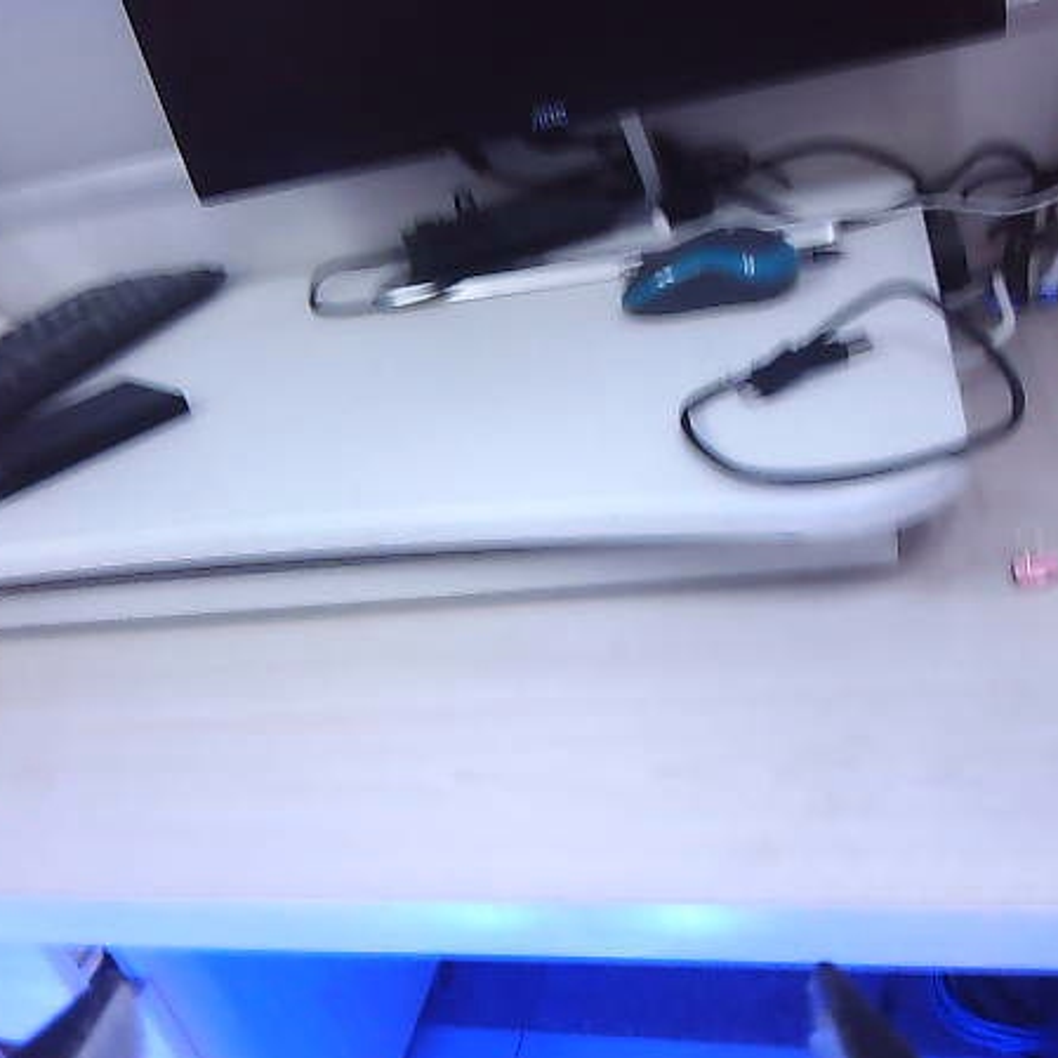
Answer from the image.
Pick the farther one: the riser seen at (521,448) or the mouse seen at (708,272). The mouse.
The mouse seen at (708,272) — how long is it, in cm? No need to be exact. ~9 centimeters.
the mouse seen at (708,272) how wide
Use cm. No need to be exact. ~4 centimeters.
